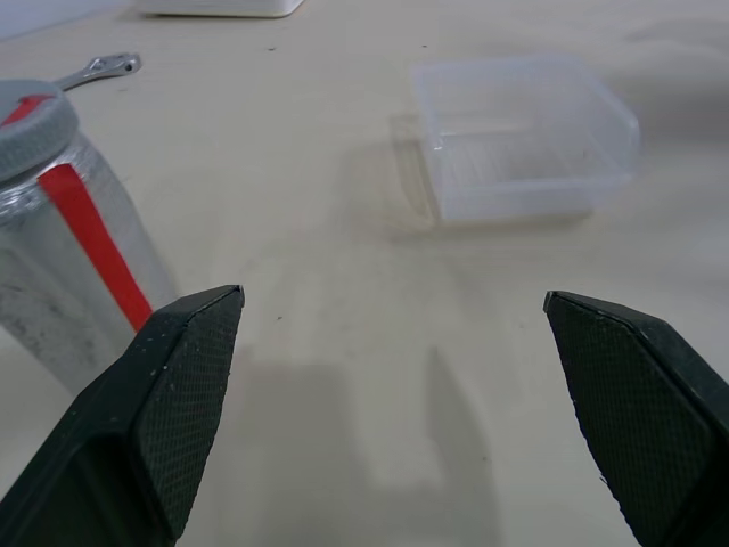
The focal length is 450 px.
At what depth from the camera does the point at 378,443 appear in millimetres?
142

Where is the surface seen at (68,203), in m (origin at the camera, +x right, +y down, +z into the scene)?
(-0.072, -0.018, 0.108)

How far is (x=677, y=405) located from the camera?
0.063 m

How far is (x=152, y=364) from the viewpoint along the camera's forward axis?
0.216 ft

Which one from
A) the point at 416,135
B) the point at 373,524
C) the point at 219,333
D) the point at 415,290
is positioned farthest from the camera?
the point at 416,135

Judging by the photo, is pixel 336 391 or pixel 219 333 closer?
pixel 219 333

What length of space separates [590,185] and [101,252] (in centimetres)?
20.4

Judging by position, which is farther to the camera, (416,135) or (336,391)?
(416,135)

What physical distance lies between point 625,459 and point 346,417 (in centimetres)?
9.2

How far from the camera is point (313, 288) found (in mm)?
193

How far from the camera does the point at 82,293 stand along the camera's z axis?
0.118m

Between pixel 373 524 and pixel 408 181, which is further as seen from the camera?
pixel 408 181

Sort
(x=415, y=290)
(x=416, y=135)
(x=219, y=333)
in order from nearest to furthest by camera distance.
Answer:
(x=219, y=333), (x=415, y=290), (x=416, y=135)

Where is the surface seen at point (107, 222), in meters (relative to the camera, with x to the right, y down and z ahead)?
(-0.068, -0.014, 0.118)

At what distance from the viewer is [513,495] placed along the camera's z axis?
0.413ft

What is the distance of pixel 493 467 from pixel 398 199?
14.0 centimetres

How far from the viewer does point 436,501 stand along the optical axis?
12.8 centimetres

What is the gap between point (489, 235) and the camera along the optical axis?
0.206m

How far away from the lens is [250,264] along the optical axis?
0.208 meters

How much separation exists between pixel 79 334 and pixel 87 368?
1.5 cm

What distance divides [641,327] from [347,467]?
0.095 metres

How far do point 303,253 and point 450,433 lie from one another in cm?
10.7

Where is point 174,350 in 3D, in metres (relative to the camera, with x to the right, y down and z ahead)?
(-0.029, 0.012, 0.068)
